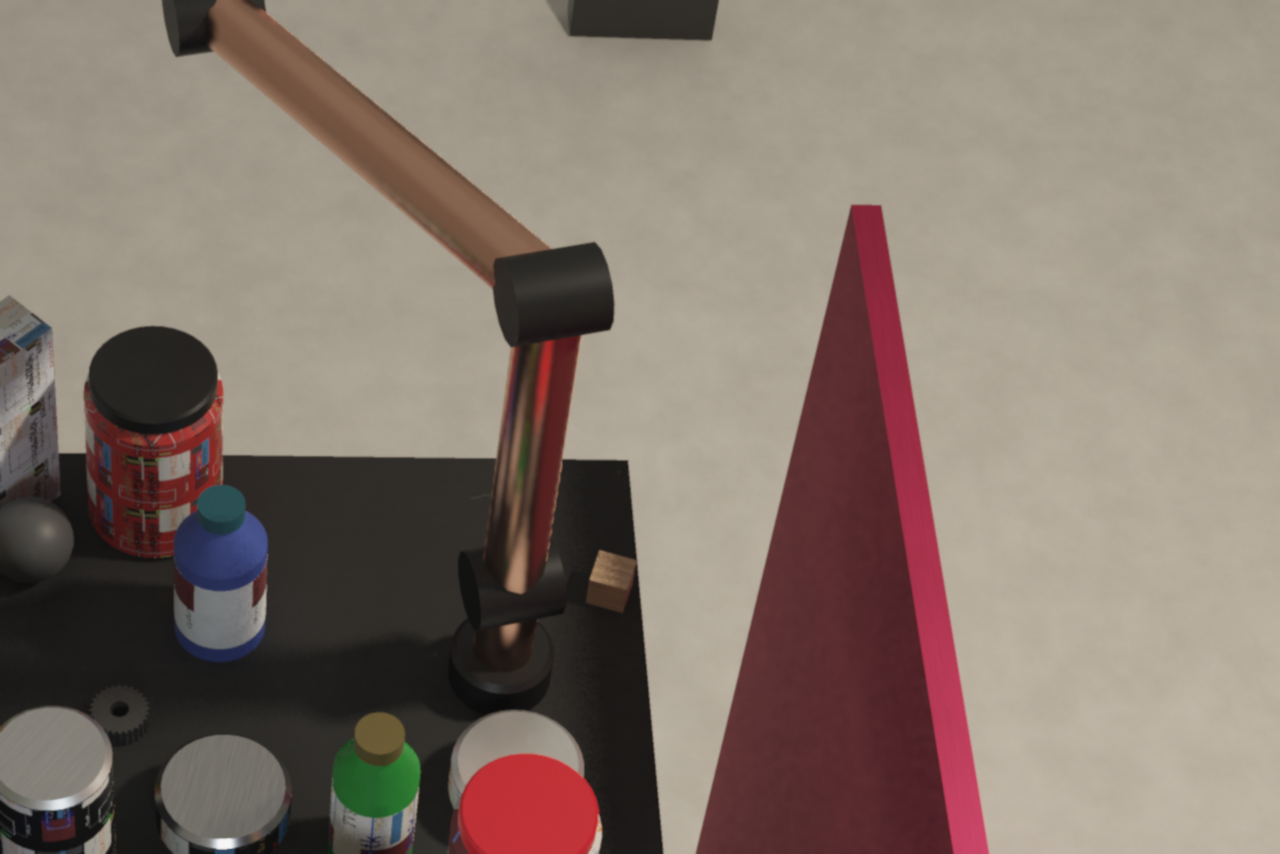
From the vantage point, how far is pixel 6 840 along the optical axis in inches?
73.40

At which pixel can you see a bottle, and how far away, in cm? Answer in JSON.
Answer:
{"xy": [374, 790], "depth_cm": 186.2}

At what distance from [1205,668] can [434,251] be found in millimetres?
908

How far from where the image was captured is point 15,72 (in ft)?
10.99

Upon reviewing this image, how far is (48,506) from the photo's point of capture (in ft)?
6.66

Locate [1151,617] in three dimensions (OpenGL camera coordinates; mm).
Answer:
(506, -188, -3055)

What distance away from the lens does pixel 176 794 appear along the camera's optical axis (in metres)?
1.92

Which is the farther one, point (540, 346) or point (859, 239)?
point (859, 239)

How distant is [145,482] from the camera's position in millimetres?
2006

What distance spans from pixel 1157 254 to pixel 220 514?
1.67 meters

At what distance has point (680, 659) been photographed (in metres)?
2.96

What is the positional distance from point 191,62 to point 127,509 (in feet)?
4.73

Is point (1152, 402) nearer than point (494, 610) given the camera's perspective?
No

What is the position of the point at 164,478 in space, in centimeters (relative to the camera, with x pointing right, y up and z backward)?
(-30.8, -3.3, -200.5)

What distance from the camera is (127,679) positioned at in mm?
2013

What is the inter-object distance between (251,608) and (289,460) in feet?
0.56

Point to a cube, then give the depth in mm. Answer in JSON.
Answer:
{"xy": [611, 581], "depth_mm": 2074}

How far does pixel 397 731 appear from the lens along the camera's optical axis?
185.5 centimetres

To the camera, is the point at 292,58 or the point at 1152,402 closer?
the point at 292,58
